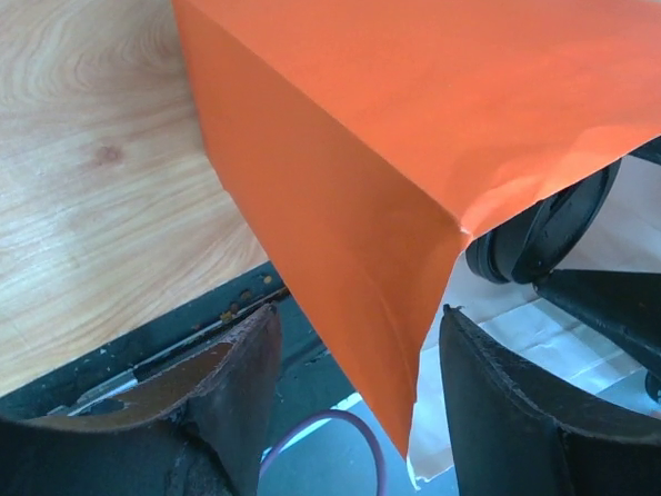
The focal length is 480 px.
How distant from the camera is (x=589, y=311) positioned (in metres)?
0.205

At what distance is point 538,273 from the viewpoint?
215 millimetres

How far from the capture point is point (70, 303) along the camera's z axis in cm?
33.3

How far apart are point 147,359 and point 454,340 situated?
0.312 metres

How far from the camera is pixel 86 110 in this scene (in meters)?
0.311

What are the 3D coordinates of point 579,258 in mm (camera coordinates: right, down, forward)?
(123, 5, 229)

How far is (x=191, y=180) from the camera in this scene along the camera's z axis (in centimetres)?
34.6

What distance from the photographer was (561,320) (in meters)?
0.232

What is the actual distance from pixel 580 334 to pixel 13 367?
34.8cm

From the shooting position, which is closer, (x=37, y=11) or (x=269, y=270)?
(x=37, y=11)

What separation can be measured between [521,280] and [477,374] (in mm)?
128

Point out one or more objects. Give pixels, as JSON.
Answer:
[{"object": "bag", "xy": [384, 151]}]

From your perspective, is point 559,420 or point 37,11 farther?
point 37,11

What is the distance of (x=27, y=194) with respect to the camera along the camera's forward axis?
0.309m

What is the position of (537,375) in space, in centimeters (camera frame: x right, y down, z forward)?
(4.0, 2.4, 8.9)

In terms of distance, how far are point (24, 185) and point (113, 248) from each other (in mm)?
63

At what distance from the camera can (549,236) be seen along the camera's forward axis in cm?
19.7
